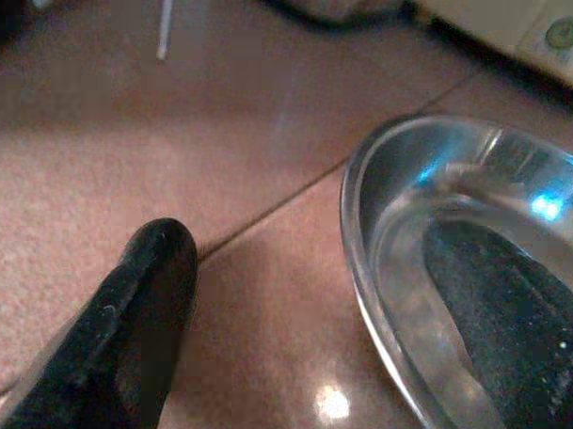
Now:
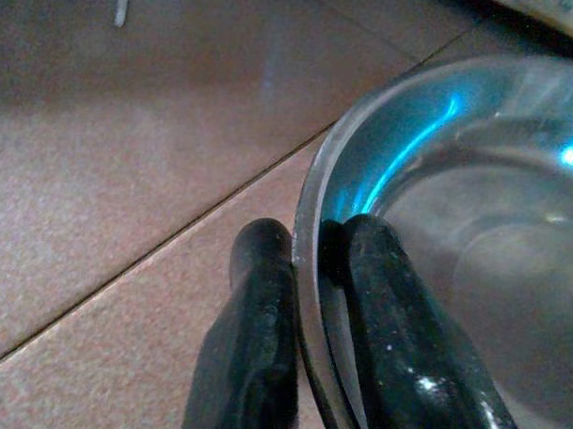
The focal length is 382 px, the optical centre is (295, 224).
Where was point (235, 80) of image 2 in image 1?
[259, 111]
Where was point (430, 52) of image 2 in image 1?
[440, 93]
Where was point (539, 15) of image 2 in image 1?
[541, 64]
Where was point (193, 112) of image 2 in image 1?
[219, 140]
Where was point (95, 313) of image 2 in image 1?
hidden
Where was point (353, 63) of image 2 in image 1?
[369, 100]
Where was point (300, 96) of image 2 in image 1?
[321, 129]
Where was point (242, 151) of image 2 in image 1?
[266, 179]
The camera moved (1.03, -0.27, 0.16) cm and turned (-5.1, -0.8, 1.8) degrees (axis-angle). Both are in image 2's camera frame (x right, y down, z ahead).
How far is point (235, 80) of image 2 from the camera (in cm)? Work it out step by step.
In image 1: (259, 111)
Lens distortion: small
Without the rotation = (259, 111) rotated by (5.1, 0.8, -1.8) degrees = (259, 74)
Parallax in x = 259 − 235 = 24 px
Pixels from centre = 259 − 295 = -36 px
Depth = (focal length × move right − pixels from centre × move ahead) / parallax = (382 × 1.03 − (-36) × 0.16) / 24 = (393.46 − (-5.76)) / 24 = 399.22 / 24 = 16.6 cm
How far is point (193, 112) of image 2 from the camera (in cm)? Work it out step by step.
In image 1: (219, 140)
Lens distortion: small
Without the rotation = (219, 140) rotated by (5.1, 0.8, -1.8) degrees = (220, 106)
Parallax in x = 220 − 193 = 27 px
Pixels from centre = 220 − 295 = -75 px
Depth = (focal length × move right − pixels from centre × move ahead) / parallax = (382 × 1.03 − (-75) × 0.16) / 27 = (393.46 − (-12)) / 27 = 405.46 / 27 = 15.0 cm
